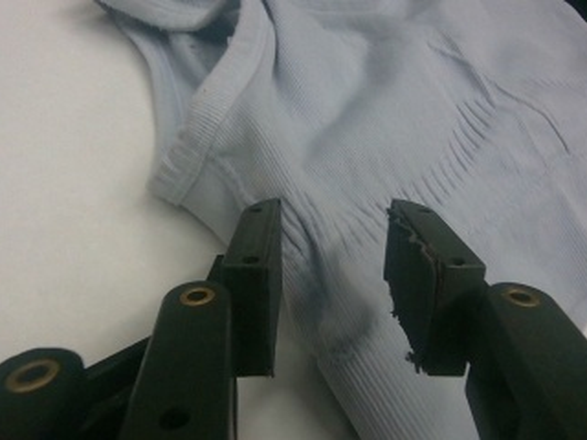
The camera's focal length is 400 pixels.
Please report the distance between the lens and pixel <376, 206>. 166 millimeters
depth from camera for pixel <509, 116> 214 millimeters
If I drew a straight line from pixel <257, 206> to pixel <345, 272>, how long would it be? 37 millimeters
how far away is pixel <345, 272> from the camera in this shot 124 millimeters
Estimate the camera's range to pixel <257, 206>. 106 millimeters
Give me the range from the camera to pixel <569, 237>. 187 millimeters
